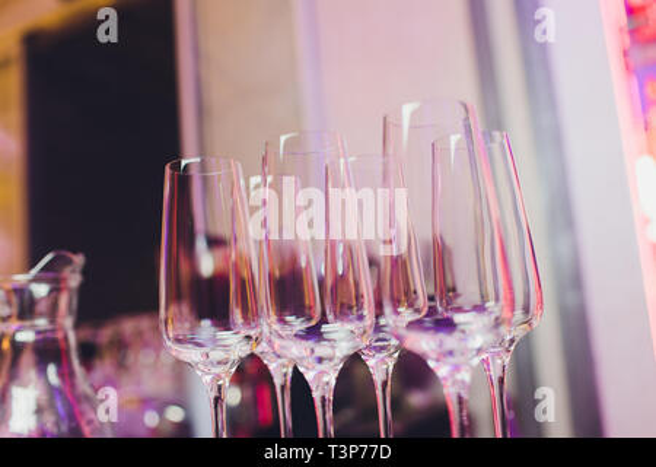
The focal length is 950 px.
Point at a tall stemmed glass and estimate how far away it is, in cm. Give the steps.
Position in the image: (448, 241)
Edge pixels: (436, 101), (465, 434)
Size in the image = sqrt((465 - 436)**2 + (434 - 101)**2) = 334 px
True size ~ 18.7 cm
Distance = focal length * true size / size in the image = 950 * 18.7 / 334 = 53.2 cm
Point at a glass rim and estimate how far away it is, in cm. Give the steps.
Position in the image: (419, 104)
Edge pixels: (384, 118), (471, 104)
Size in the image = sqrt((471 - 384)**2 + (118 - 104)**2) = 88 px
True size ~ 5.4 cm
Distance = focal length * true size / size in the image = 950 * 5.4 / 88 = 58.3 cm
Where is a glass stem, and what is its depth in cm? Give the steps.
Position in the image: (499, 390)
Edge pixels: (496, 352), (502, 437)
Size in the image = sqrt((502 - 496)**2 + (437 - 352)**2) = 85 px
True size ~ 5.2 cm
Distance = focal length * true size / size in the image = 950 * 5.2 / 85 = 58.1 cm
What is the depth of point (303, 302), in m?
0.574
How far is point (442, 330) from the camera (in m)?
0.525
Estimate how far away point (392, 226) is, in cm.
55.2
